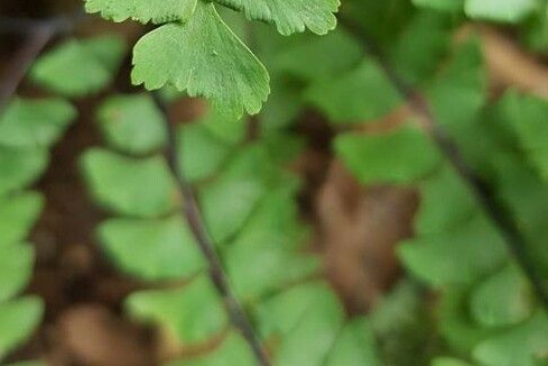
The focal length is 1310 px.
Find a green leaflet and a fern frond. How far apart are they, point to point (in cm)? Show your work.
Green leaflet: pixel (202, 62), depth ~ 14.2 cm
Fern frond: pixel (232, 234), depth ~ 19.1 cm
Offset across the image ~ 2.7 cm
Depth offset = 19.1 - 14.2 = 4.9 cm
Straight-line distance = sqrt(offset across the image**2 + depth offset**2) = sqrt(2.7**2 + 4.9**2) = 5.6 cm
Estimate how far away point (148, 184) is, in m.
0.19
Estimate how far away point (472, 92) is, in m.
0.19
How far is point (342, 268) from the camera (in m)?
0.23
